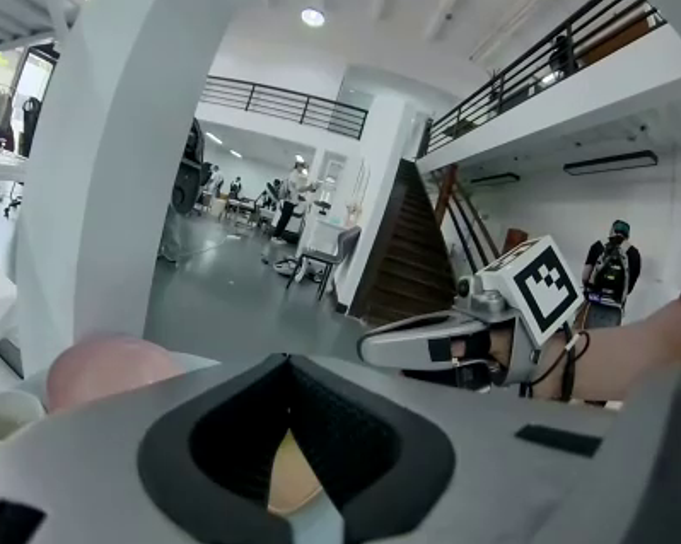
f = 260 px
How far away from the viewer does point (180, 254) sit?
I'd estimate 236.9 cm.

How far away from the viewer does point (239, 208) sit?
I'd estimate 500.1 cm.

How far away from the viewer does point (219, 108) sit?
I'd estimate 493.2 cm.

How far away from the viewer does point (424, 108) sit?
I'd estimate 561.1 cm.

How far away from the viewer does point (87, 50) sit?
I'd estimate 20.7 cm.

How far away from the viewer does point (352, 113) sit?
I'd estimate 541.9 cm.

